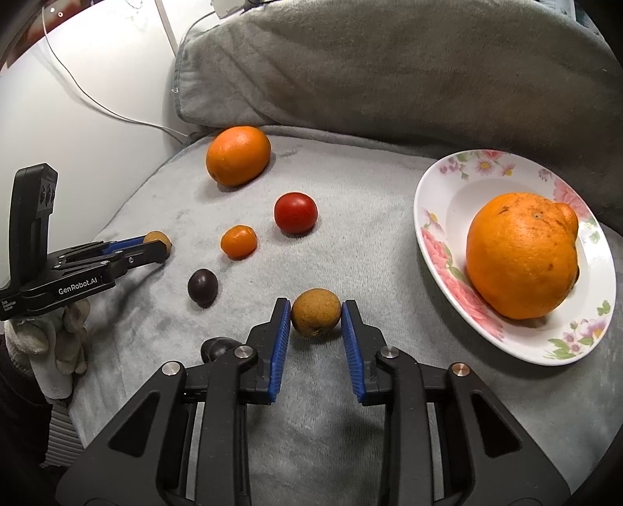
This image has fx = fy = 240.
<question>To move the dark cherry near x=202, y=283 farther from the middle of the picture, which way would it have to go, left or right?
(1) right
(2) left</question>
<answer>(2)</answer>
<question>Does the right side of the frame lie nearer to the dark cherry near x=202, y=283 than the left side does?
(1) yes
(2) no</question>
<answer>(2)</answer>
